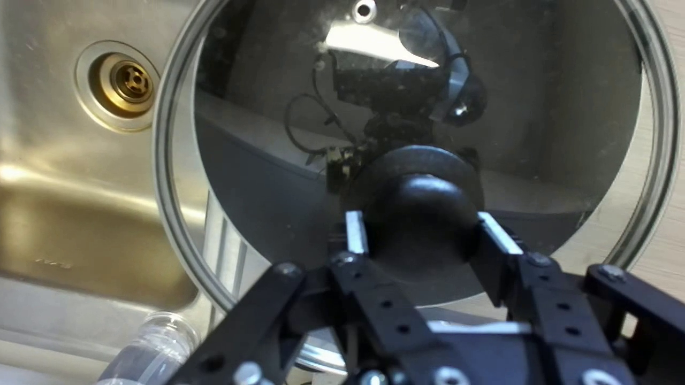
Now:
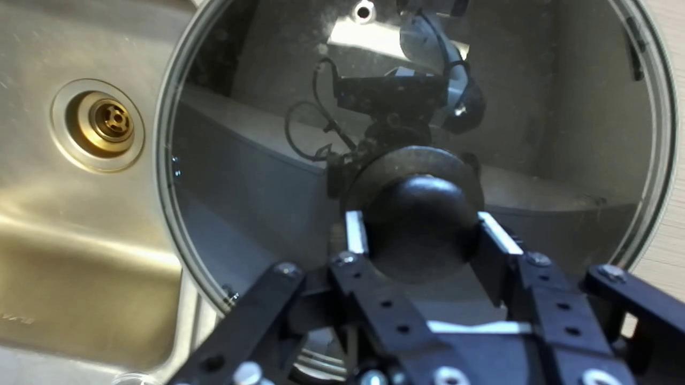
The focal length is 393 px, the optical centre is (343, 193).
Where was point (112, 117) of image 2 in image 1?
[132, 79]
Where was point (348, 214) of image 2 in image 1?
moved
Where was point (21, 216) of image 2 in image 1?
[51, 172]
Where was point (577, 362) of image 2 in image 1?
on the gripper
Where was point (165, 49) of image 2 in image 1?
[181, 11]
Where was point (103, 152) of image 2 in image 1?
[124, 112]
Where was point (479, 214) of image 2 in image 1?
moved
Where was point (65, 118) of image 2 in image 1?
[88, 79]
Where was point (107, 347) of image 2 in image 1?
[139, 290]
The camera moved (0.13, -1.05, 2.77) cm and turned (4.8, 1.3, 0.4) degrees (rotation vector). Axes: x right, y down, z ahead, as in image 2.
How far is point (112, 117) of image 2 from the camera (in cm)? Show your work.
Match in image 1: (132, 79)
Lens distortion: small
With the camera's turn undone = (132, 79) rotated by (-4.8, -1.3, -0.4) degrees = (124, 114)
Shift in x = 124 − 112 = 12 px
Pixels from centre = 124 − 343 = -219 px
Depth = (focal length × move right − pixels from centre × move ahead) / shift = (393 × 0.13 − (-219) × 2.77) / 12 = (51.09 − (-606.63)) / 12 = 657.72 / 12 = 54.8 cm
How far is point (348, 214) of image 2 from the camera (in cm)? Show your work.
Match in image 1: it moved, so can't triangulate
Depth ≈ 16.2 cm
